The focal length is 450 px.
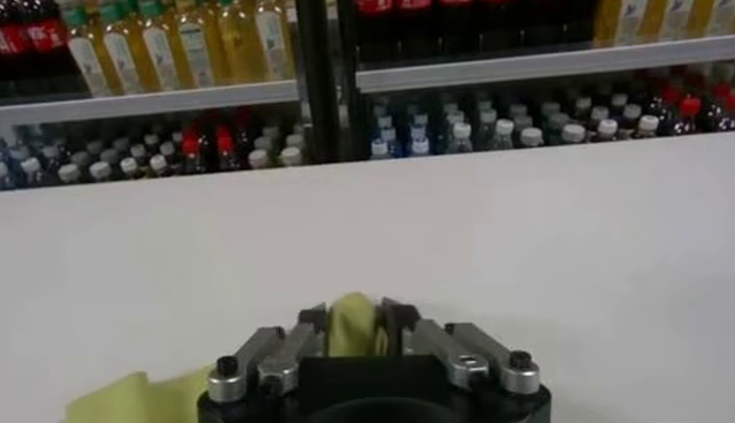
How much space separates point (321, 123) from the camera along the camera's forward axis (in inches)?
30.59

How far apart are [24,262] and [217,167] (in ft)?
2.161

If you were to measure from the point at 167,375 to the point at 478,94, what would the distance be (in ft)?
3.079

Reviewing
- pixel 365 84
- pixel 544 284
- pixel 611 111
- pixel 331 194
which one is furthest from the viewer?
pixel 611 111

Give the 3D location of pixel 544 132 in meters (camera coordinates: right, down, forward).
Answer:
(0.364, -0.162, 0.940)

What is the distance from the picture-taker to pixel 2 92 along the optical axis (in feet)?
2.852

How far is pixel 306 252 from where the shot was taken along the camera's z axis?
0.284 metres

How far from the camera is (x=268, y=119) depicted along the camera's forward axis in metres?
1.052

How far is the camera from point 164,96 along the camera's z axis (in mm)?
838

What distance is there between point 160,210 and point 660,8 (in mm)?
859

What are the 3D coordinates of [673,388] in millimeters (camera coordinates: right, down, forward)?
(128, 74, 190)

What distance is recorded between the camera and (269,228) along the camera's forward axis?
0.310 meters

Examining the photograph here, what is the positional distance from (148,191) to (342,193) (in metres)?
0.167

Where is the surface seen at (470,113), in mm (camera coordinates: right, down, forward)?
(224, -213, 991)

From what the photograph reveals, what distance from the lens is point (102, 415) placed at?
0.631 ft

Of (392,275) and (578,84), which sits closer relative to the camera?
(392,275)

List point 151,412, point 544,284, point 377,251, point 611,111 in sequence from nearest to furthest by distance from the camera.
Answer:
point 151,412 < point 544,284 < point 377,251 < point 611,111

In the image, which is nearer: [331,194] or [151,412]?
[151,412]

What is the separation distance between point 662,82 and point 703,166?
756 millimetres

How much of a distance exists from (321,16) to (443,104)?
39.6cm

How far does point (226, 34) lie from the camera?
0.814m

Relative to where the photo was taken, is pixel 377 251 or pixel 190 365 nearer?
pixel 190 365

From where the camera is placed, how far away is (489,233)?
11.25 inches
